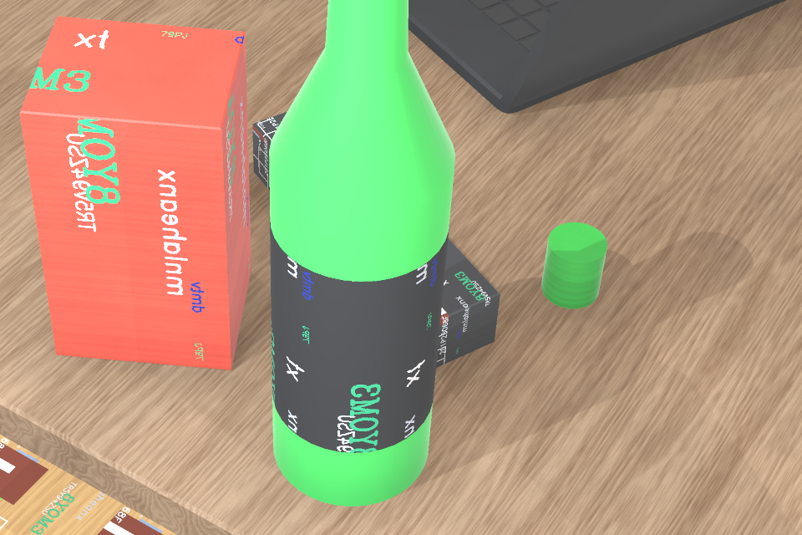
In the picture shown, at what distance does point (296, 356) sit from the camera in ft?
2.307

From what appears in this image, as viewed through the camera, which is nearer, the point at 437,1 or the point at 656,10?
the point at 656,10

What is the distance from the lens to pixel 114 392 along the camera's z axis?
80.6cm

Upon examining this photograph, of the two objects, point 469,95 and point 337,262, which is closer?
point 337,262

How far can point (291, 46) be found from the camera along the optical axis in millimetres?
1016

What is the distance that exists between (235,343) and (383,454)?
0.124 meters

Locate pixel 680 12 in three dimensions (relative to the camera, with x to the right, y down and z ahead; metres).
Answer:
(0.170, -0.155, 0.984)

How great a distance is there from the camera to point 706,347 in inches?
33.34

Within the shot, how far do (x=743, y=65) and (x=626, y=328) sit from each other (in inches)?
9.97

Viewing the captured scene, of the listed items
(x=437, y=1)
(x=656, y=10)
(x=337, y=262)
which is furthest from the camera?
(x=437, y=1)

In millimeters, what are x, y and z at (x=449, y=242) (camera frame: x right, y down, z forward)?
(25, -13, 841)

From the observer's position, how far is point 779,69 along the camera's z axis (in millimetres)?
1022

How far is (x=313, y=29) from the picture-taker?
3.378ft

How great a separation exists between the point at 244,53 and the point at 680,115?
0.330 meters

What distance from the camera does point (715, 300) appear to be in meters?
0.872

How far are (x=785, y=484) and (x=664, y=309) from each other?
0.124 m

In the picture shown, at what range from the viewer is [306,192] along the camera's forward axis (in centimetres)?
63.5
